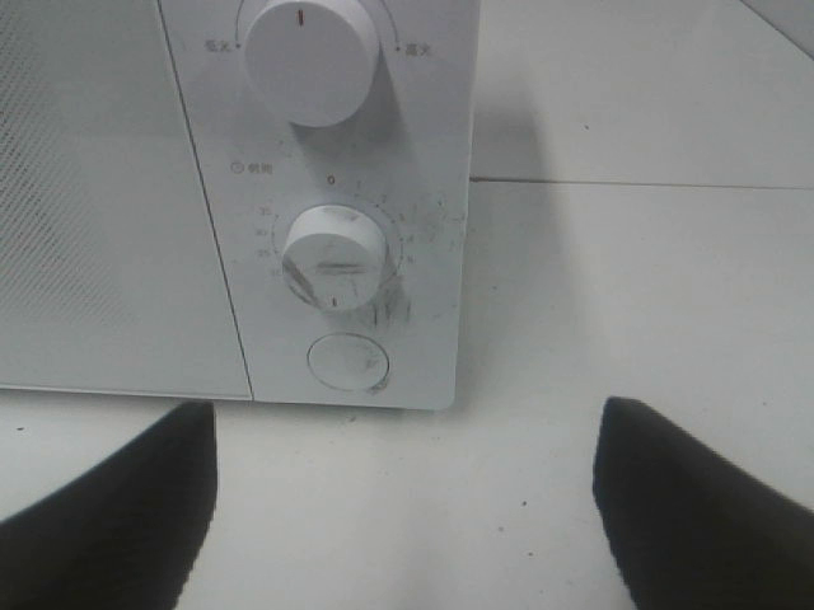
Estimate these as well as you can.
Question: Give me the fingertip distance to the microwave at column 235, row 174.
A. 5.3 inches B. 2.6 inches C. 11.1 inches
Answer: A.

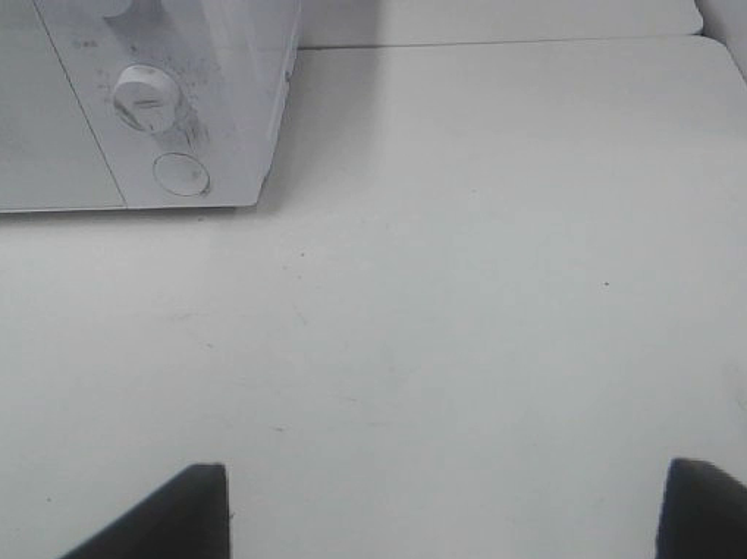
Question: Give me the fingertip distance to the microwave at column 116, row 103.
A. 16.0 inches B. 22.5 inches C. 31.5 inches
Answer: A.

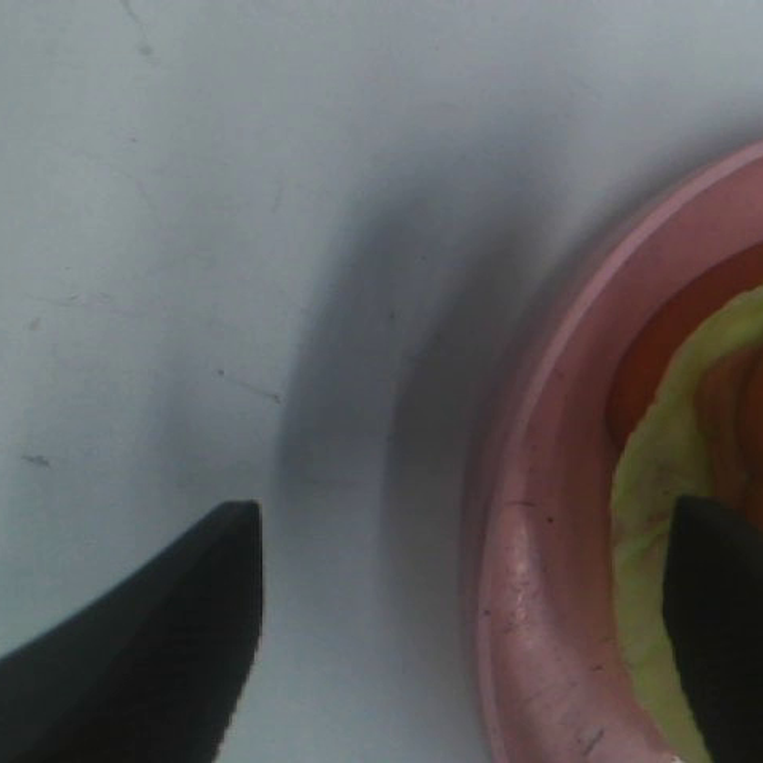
Question: Give me the fingertip distance to the pink plate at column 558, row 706.
A. 2.0 inches B. 7.3 inches C. 3.8 inches D. 1.0 inches
Answer: C.

